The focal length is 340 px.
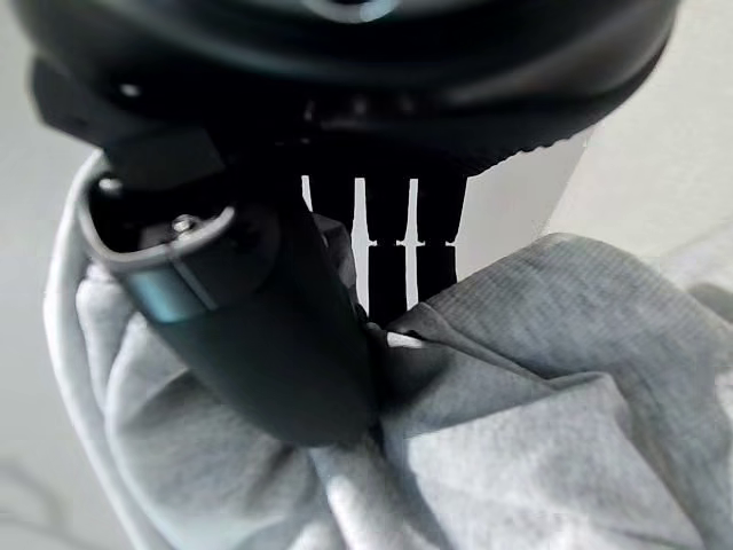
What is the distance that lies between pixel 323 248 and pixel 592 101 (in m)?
0.06

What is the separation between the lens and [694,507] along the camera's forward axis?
64 millimetres

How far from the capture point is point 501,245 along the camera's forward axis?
45.6cm

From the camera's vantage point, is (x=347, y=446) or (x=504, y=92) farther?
(x=347, y=446)

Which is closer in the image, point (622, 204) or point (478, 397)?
point (478, 397)

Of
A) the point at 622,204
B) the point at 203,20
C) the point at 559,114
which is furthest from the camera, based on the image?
the point at 622,204

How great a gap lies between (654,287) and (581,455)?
0.129 ft

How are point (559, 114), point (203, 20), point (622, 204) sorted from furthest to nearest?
point (622, 204)
point (559, 114)
point (203, 20)

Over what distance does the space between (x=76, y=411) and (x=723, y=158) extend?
1.441 ft

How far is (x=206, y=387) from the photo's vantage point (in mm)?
72

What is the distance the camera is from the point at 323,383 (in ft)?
0.22

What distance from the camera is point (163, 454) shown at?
2.78 inches

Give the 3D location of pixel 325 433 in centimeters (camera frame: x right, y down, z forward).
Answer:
(-0.9, 3.1, 7.4)

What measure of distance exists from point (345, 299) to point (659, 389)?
0.07m

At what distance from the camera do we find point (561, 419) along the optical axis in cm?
6.9

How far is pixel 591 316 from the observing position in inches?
2.94

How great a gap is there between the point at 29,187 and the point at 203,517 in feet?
1.75

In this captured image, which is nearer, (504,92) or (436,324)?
(504,92)

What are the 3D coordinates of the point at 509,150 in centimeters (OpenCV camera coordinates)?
(3.1, -2.9, 7.4)

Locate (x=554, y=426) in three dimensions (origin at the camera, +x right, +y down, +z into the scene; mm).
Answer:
(37, 27, 68)

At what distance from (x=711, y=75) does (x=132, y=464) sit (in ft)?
1.62

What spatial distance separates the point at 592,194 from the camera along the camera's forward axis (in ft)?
1.32

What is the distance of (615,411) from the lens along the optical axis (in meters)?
0.07
